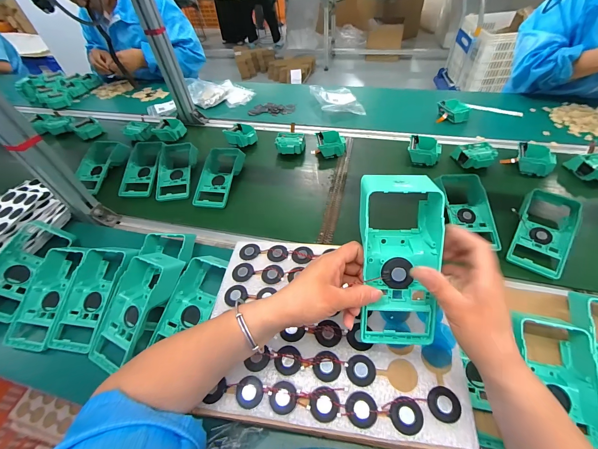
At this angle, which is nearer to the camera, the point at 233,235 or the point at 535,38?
the point at 233,235

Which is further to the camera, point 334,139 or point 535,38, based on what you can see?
point 535,38

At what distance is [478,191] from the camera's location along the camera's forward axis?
586 millimetres

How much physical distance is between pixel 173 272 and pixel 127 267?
0.09m

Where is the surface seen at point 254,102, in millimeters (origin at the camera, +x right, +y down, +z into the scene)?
(-169, -458, 1039)

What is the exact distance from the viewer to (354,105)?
0.90 meters

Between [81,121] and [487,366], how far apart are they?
1343mm

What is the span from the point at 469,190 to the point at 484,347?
455 mm

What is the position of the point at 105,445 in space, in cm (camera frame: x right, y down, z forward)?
(-16.4, 18.7, 23.4)

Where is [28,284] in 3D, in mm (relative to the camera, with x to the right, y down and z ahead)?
(-501, 110, 511)

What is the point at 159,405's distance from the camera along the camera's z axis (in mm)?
282

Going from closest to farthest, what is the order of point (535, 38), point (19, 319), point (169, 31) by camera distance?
1. point (19, 319)
2. point (535, 38)
3. point (169, 31)

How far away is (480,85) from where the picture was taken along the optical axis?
218.2 centimetres

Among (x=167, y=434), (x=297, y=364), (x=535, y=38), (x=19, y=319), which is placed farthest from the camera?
(x=535, y=38)

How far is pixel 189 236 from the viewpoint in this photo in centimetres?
55.5

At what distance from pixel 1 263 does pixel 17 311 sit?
0.348ft

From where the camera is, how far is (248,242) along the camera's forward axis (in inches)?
18.92

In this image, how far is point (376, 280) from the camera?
1.025 feet

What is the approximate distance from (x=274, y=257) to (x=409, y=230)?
0.701 ft

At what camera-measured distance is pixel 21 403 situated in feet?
2.46

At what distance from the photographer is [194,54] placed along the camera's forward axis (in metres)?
1.24

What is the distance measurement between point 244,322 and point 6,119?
0.56 metres
